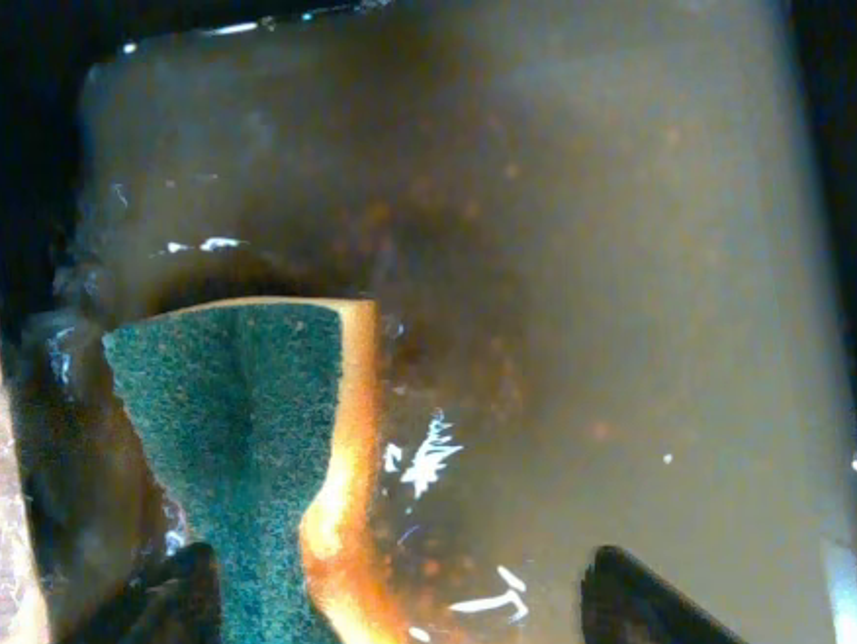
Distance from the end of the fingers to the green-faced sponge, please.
1.9 inches

